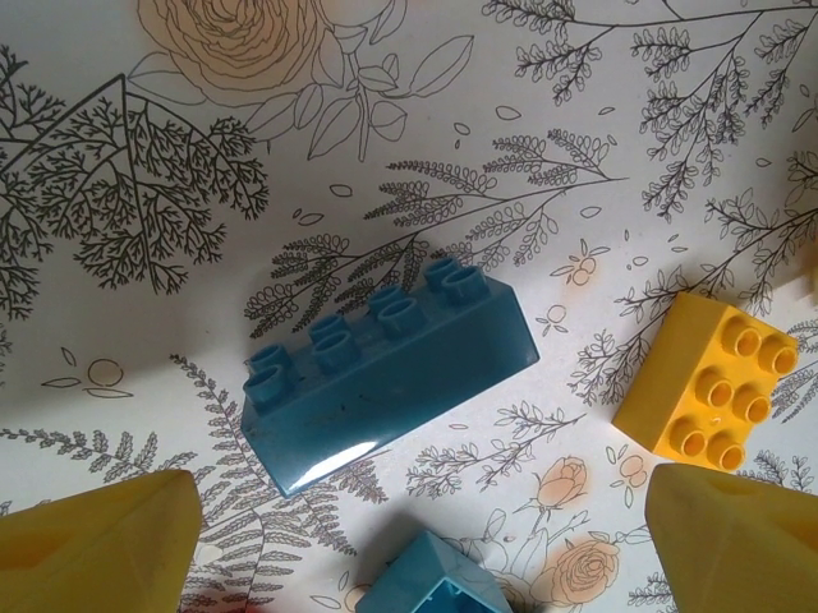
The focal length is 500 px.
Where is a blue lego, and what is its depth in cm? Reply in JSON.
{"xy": [376, 376], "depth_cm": 10.3}
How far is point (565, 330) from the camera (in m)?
0.15
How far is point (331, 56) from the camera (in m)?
0.12
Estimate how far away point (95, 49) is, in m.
0.10
